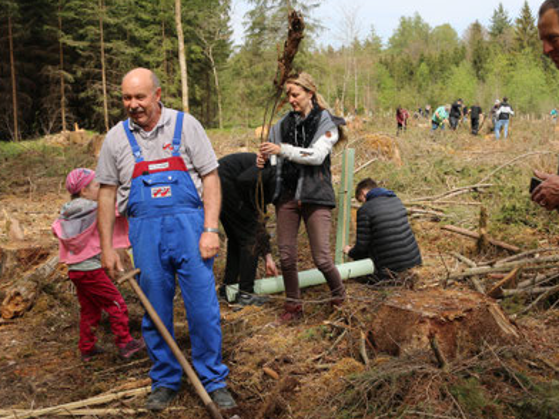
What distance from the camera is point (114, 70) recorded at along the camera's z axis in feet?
100

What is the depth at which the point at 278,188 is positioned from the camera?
4378 mm

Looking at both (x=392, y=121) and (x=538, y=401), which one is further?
(x=392, y=121)

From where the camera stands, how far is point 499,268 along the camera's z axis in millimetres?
5354

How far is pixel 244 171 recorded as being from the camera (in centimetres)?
503

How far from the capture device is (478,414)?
9.34 feet

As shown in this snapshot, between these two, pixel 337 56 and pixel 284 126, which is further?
pixel 337 56

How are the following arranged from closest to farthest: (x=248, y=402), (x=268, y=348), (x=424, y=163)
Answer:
(x=248, y=402) < (x=268, y=348) < (x=424, y=163)

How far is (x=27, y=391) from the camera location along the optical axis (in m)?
3.85

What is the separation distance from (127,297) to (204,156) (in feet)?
9.36

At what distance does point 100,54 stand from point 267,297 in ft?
94.7

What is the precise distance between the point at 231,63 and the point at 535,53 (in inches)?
1013

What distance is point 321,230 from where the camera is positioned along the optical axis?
14.0ft

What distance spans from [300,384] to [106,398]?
4.10 feet

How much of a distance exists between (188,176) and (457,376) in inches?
78.9

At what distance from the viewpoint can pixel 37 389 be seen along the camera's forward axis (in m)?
3.84

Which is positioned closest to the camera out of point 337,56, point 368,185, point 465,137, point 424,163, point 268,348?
point 268,348

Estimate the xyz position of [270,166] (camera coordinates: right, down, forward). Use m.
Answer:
(-0.08, -0.37, 4.71)

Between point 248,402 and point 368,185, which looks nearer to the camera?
point 248,402

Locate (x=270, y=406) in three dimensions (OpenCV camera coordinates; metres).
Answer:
(-0.05, 1.19, 3.24)

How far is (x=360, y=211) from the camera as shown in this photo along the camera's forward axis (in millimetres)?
5141

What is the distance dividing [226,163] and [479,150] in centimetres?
1222

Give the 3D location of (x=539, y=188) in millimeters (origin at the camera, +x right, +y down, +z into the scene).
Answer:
(1063, -85, 2148)
